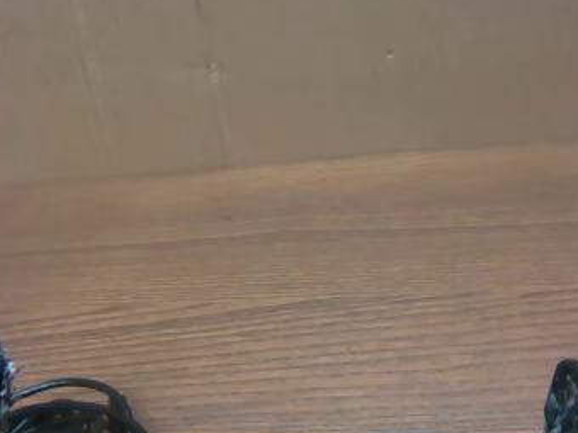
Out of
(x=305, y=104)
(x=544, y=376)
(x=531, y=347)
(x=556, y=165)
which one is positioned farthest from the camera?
(x=305, y=104)

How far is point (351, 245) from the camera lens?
1.538ft

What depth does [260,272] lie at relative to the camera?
45.5 centimetres

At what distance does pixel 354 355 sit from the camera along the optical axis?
1.169ft

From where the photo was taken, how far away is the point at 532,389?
1.028ft

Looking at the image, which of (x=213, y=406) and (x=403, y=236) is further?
(x=403, y=236)

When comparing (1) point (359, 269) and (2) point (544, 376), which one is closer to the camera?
(2) point (544, 376)

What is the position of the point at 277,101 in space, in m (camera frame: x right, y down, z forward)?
(-0.013, -0.129, 0.609)

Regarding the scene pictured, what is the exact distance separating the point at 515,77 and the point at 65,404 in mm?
510

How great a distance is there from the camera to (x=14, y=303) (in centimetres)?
46.8

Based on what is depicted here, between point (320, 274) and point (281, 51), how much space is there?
267 millimetres

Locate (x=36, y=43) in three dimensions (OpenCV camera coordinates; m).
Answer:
(-0.287, -0.197, 0.610)

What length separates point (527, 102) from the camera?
58.0 centimetres

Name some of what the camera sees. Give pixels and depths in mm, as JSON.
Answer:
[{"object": "coil", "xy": [73, 428], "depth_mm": 320}]

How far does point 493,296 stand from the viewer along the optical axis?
1.267 feet

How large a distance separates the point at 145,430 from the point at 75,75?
1.451 ft

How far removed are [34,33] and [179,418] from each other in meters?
0.480

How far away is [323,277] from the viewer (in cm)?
43.5
